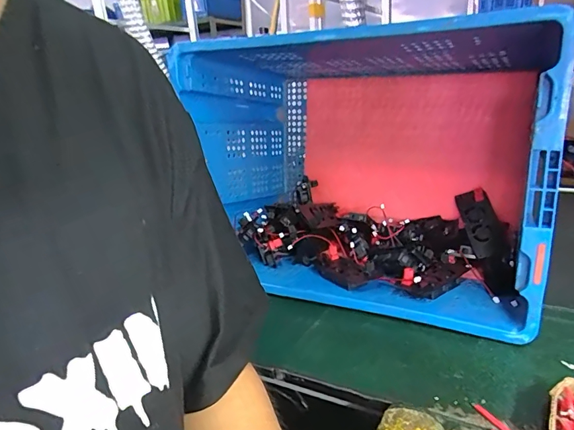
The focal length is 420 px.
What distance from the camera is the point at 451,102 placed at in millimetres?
781

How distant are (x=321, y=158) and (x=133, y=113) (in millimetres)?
704

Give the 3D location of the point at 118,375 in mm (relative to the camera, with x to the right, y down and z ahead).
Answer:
(-83, 80, 217)

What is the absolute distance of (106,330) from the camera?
0.212 metres

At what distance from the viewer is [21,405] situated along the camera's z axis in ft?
0.598

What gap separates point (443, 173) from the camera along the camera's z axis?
0.805 m

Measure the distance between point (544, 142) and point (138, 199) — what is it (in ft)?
1.426

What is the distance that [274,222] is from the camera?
0.856 metres

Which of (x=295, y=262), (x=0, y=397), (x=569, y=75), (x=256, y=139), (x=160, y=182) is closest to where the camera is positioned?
(x=0, y=397)

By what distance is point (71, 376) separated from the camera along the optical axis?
196mm

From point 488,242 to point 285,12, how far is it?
52.25 inches

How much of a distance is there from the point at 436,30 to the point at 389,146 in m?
0.346

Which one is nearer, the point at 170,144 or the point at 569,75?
the point at 170,144

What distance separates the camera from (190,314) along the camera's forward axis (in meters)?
0.304

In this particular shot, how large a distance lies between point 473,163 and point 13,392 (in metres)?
0.779

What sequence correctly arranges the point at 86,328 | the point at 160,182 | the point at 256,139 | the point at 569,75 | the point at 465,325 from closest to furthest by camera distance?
the point at 86,328 < the point at 160,182 < the point at 569,75 < the point at 465,325 < the point at 256,139

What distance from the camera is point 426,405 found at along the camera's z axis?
1.424 ft

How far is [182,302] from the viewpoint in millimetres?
296

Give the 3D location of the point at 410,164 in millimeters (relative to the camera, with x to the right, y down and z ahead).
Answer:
(251, -101, 831)

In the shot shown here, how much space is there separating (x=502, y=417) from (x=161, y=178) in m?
0.401

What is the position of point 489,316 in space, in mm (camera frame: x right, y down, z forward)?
(282, 141, 554)

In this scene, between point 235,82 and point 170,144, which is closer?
point 170,144

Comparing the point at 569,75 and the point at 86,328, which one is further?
the point at 569,75
